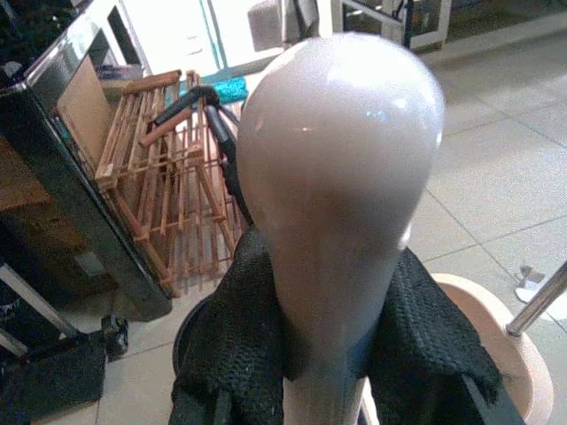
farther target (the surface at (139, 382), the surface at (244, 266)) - The surface at (139, 382)
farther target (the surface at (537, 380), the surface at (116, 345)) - The surface at (116, 345)
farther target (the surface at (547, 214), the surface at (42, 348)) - The surface at (547, 214)
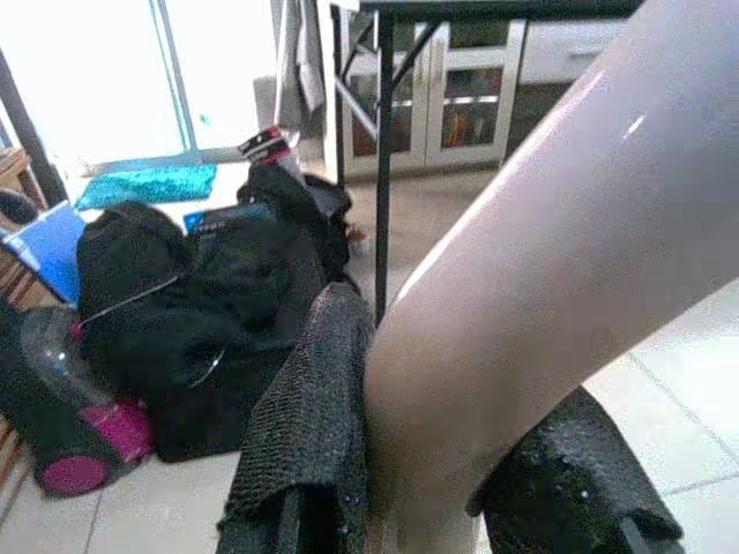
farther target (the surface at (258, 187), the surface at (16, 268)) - The surface at (258, 187)
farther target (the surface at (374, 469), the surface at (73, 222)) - The surface at (73, 222)
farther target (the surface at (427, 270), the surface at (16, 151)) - The surface at (16, 151)
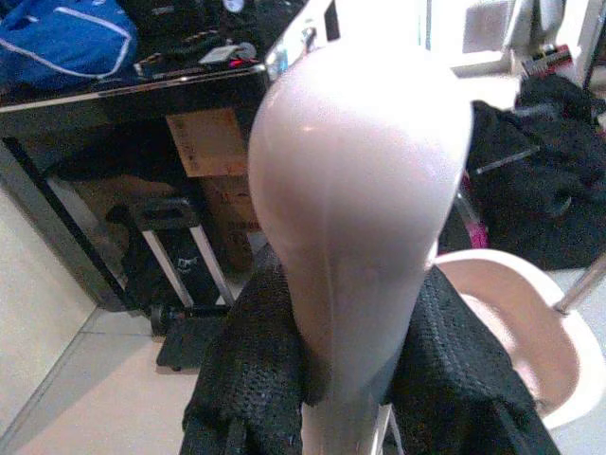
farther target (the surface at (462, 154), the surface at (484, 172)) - The surface at (484, 172)
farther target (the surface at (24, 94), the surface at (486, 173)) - The surface at (486, 173)
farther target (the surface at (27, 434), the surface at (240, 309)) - The surface at (27, 434)
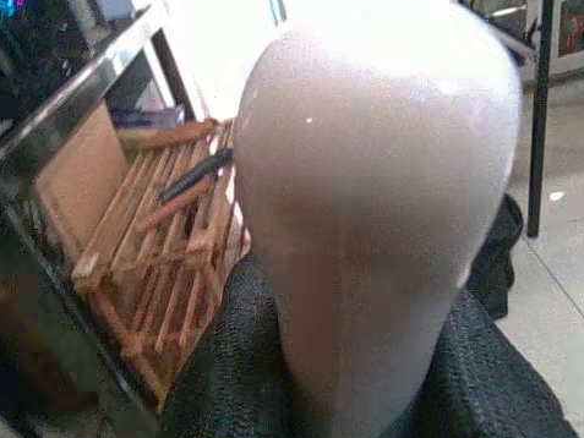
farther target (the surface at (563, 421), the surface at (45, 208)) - The surface at (45, 208)
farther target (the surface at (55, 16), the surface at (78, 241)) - The surface at (55, 16)
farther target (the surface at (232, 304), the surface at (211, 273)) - The surface at (211, 273)
